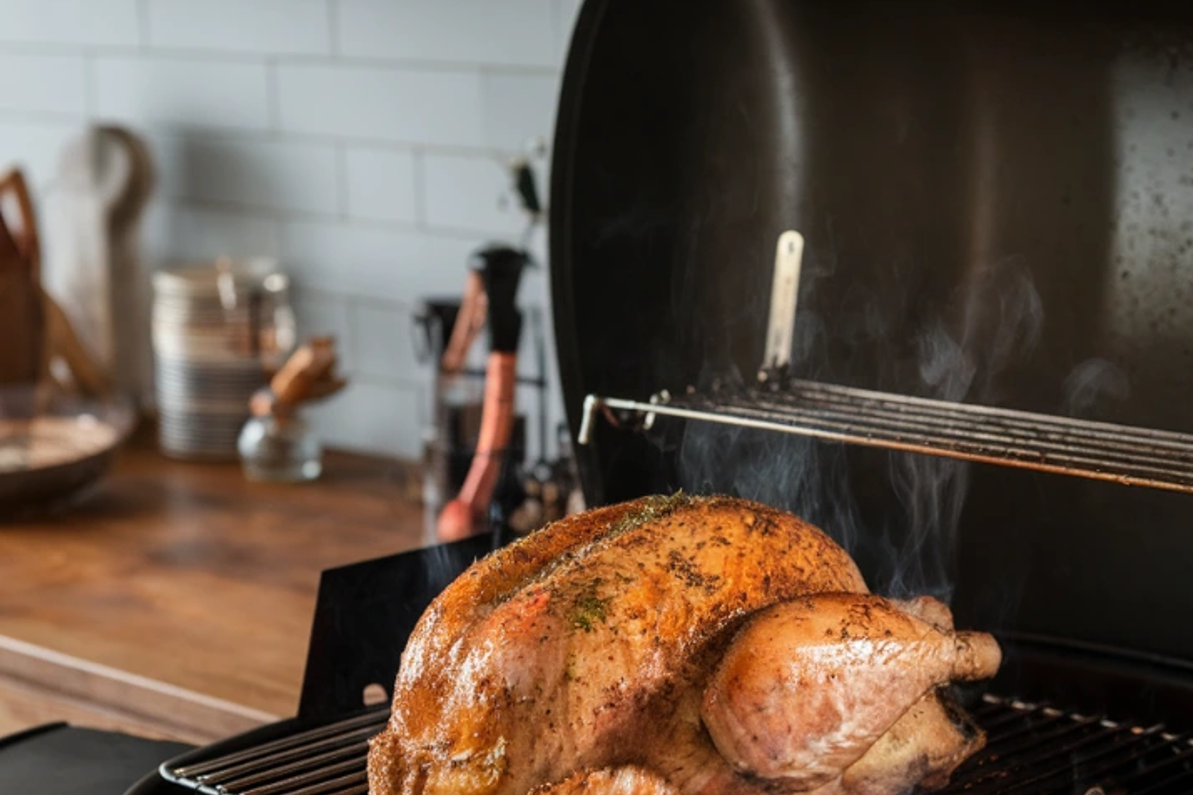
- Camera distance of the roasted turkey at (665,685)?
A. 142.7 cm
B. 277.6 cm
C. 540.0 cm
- A
